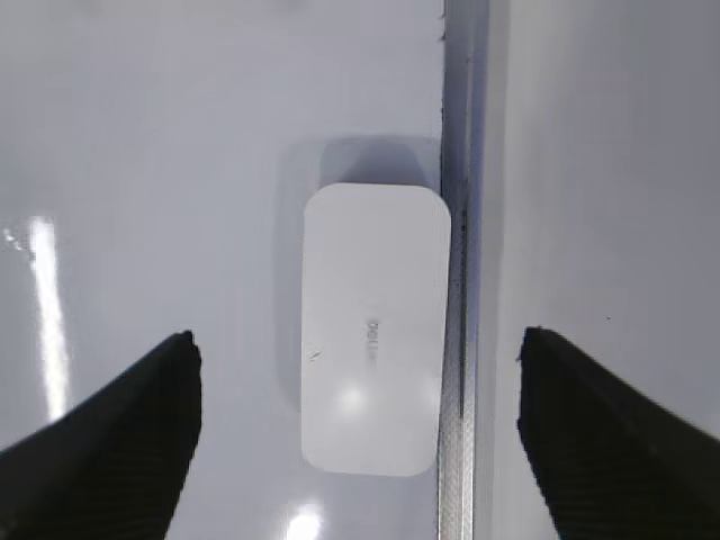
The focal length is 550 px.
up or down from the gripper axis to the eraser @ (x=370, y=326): down
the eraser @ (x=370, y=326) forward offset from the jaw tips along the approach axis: 0.107 metres
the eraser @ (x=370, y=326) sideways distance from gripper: 0.008 metres right
